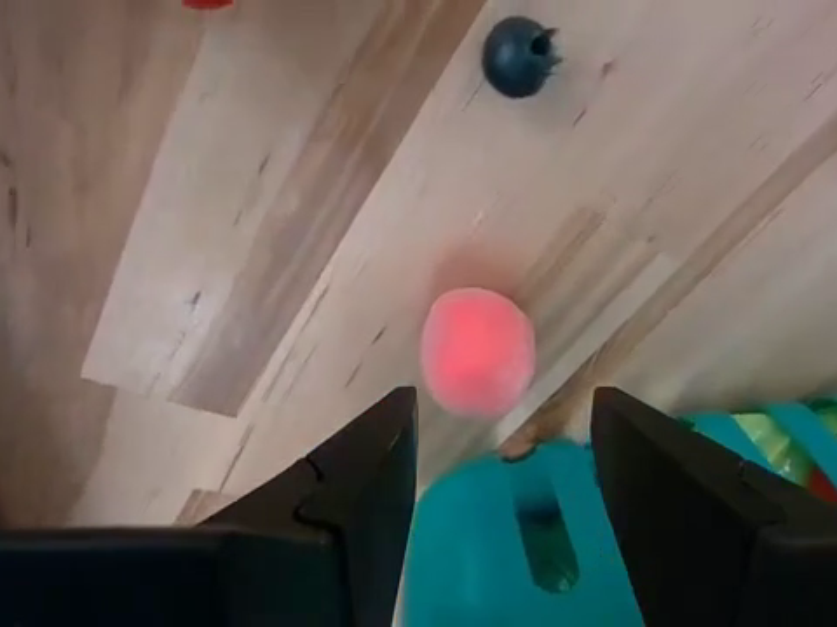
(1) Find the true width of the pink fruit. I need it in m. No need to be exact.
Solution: 0.03m.
